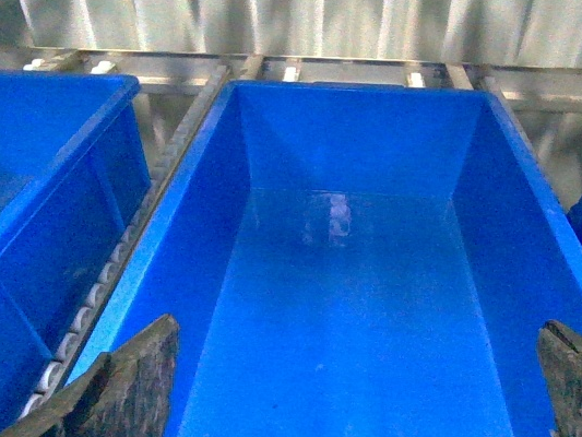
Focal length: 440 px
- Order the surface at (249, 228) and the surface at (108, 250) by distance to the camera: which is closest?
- The surface at (108, 250)
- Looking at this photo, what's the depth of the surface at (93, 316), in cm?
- Roughly 43.7 centimeters
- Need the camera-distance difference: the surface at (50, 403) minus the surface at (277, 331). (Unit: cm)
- Roughly -41.9 centimeters
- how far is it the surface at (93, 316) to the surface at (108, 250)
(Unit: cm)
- Roughly 12.5 centimeters
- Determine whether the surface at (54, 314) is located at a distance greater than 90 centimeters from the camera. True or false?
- False
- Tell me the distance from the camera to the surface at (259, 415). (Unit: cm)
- Roughly 41.2 centimeters
